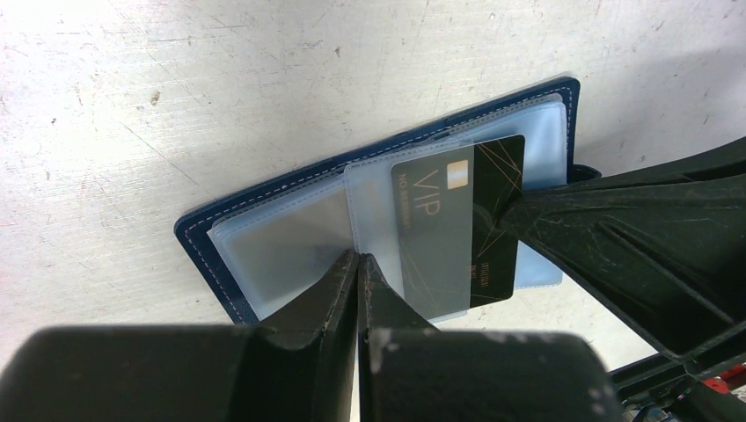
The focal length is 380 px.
* **finger-to-card holder located at x=199, y=229 gap:** 0.058 m
* **the black card located at x=453, y=211 lateral displacement from the fingertips:** right: 0.038 m
* **jaw tips to the black card located at x=453, y=211 forward along the approach axis:** 0.017 m
